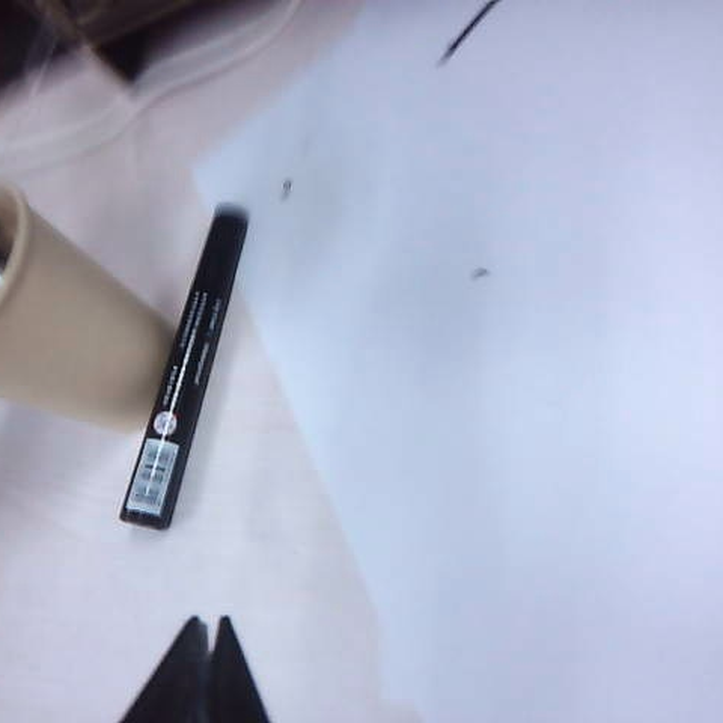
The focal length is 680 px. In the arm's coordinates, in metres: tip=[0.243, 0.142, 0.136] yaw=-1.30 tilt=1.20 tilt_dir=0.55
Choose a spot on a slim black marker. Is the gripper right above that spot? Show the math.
Slim black marker: pixel (157, 478)
Where the gripper would land: (494, 706)
Error right in the picture: about -0.106 m
Error up in the picture: about 0.076 m
Picture right, in the arm's axes = (cos(yaw), sin(yaw)) = (cos(-1.30), sin(-1.30)) = (0.267, -0.964)
Picture up, in the arm's axes = (-sin(yaw), cos(yaw)) = (0.964, 0.267)
Move = error right * picture right + error up * picture up = -0.106 * (0.267, -0.964) + 0.076 * (0.964, 0.267) = (0.045, 0.122) m
New position = tip + move = (0.243, 0.142) + (0.045, 0.122) = (0.288, 0.264) m
Length of the move = sqrt(0.045^2 + 0.122^2) = 0.130 m
Lined up (within 0.02 m)? 0.130 >= 0.02, so no
